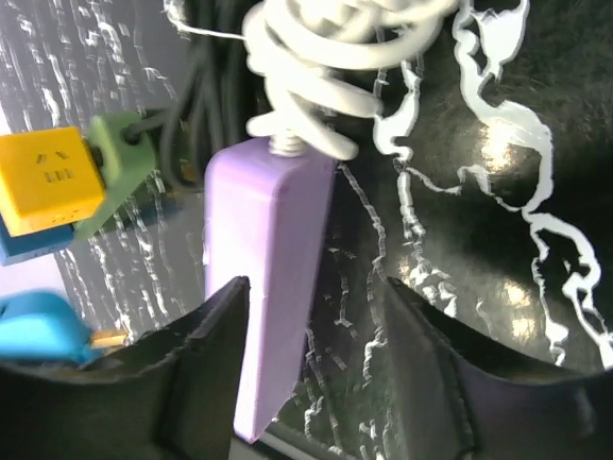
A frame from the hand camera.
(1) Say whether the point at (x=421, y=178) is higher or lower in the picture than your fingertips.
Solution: higher
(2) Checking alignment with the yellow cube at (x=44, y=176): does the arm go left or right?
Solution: left
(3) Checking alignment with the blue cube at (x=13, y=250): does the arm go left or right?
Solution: left
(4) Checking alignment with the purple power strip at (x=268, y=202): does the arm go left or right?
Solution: left
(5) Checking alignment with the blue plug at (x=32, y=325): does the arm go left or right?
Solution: left
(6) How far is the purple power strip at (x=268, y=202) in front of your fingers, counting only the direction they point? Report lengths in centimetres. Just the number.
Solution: 2.3
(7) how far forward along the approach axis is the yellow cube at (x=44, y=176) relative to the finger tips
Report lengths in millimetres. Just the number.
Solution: 137
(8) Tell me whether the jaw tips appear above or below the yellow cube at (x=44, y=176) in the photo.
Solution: below
